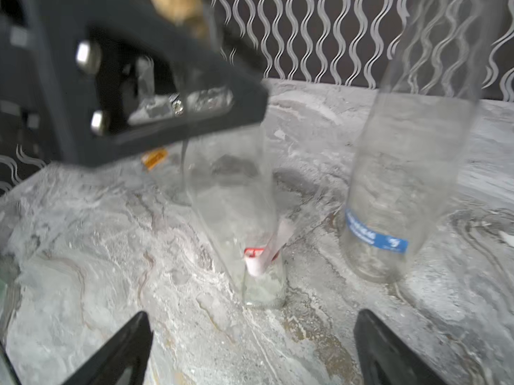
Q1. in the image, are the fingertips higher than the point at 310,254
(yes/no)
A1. No

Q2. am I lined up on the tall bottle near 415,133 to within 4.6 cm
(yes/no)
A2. No

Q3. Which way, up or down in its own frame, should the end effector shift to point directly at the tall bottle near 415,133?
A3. Up

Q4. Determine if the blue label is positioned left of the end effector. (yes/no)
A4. No

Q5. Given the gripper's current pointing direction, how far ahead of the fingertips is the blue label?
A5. 10.5 cm

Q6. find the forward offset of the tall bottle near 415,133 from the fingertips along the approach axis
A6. 8.6 cm

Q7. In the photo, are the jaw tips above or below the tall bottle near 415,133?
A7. Below

